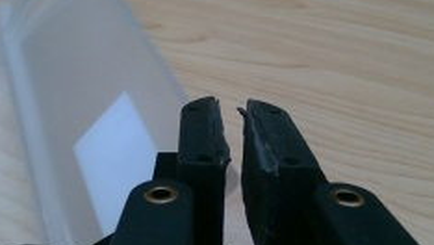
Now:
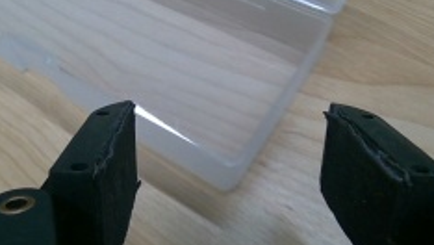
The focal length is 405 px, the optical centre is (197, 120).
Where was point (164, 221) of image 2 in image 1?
out of view
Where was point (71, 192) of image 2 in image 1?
on the gripper
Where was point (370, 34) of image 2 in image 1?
hidden
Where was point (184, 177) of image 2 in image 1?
out of view
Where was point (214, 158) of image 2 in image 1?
out of view
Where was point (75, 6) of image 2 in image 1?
out of view
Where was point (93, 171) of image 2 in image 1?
on the gripper
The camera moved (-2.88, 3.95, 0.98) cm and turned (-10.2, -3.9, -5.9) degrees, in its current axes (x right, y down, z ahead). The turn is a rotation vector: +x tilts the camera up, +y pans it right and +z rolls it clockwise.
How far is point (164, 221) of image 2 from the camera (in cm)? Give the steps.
Match in image 1: out of view, so can't triangulate
Estimated depth ≈ 12.4 cm
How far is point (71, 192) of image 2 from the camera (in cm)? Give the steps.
Match in image 1: it moves with the camera, so can't triangulate
Estimated depth ≈ 7.0 cm
